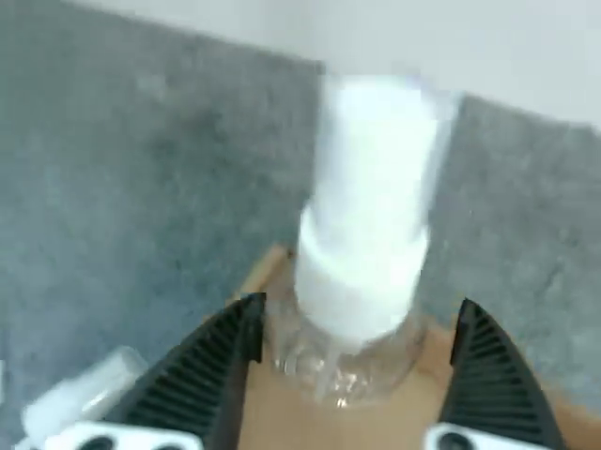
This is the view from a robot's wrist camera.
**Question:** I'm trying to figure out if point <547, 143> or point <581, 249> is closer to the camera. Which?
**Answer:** Point <581, 249>

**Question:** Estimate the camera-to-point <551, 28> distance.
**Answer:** 263 mm

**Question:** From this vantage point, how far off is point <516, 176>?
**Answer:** 228 mm

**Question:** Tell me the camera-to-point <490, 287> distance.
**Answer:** 197 mm

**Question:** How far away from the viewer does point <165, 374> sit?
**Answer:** 87 mm

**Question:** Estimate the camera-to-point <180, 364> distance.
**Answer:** 90 mm

